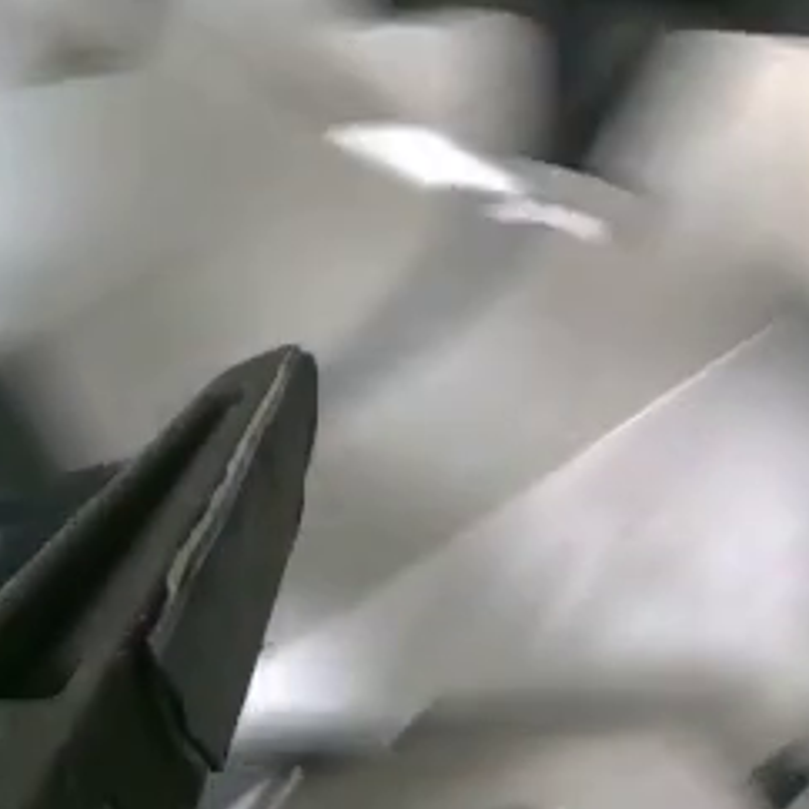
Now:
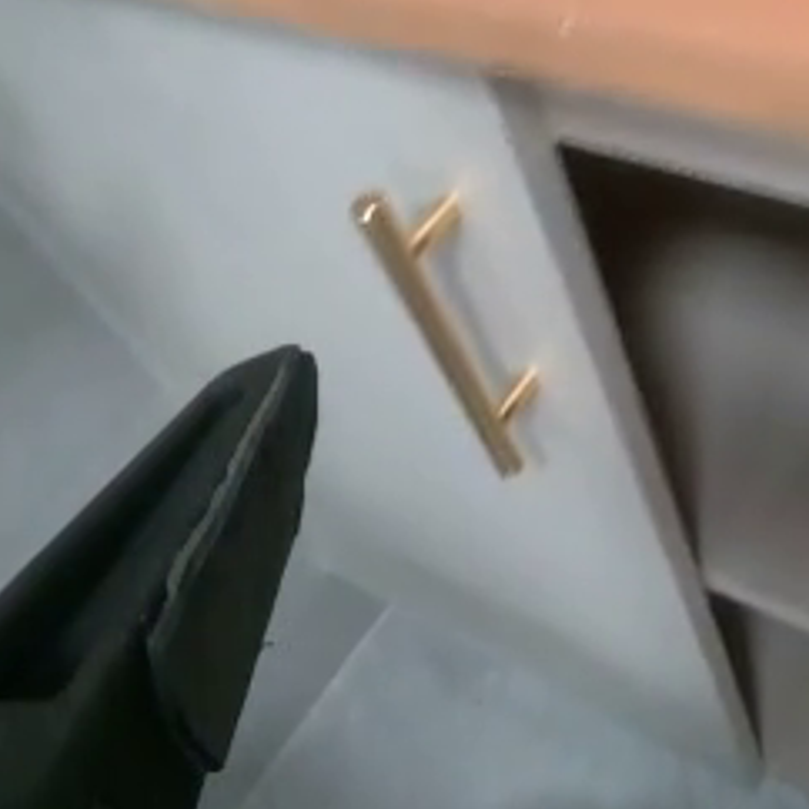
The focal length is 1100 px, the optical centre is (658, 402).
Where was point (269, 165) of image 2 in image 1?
out of view
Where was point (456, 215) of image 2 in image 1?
out of view
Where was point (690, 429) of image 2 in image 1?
out of view
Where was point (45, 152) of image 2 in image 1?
out of view
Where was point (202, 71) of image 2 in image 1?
out of view
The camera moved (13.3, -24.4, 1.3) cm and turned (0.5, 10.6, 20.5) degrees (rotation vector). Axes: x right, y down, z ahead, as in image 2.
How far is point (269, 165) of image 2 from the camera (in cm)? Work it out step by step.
Match in image 1: out of view, so can't triangulate
Estimated depth: about 41.4 cm
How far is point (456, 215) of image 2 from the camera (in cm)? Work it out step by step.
Match in image 1: out of view, so can't triangulate
Estimated depth: about 36.5 cm
